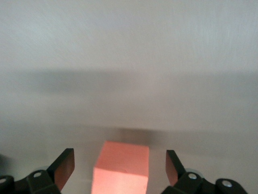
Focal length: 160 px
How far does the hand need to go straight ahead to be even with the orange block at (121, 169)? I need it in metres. 0.008 metres
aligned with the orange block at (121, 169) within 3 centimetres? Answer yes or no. yes
